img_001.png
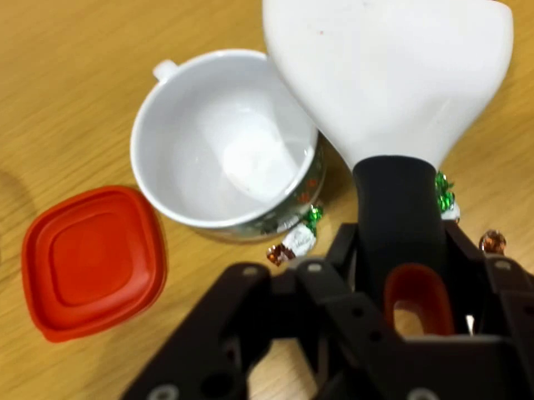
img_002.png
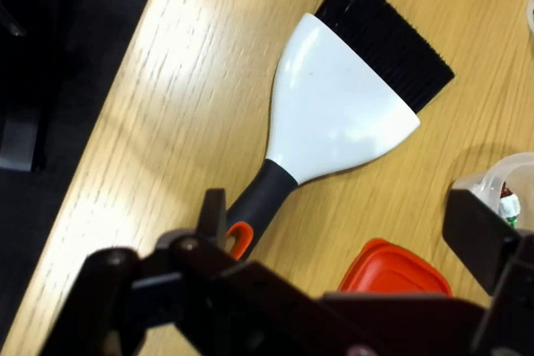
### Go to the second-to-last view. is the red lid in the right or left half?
left

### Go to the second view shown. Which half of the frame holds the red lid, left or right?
right

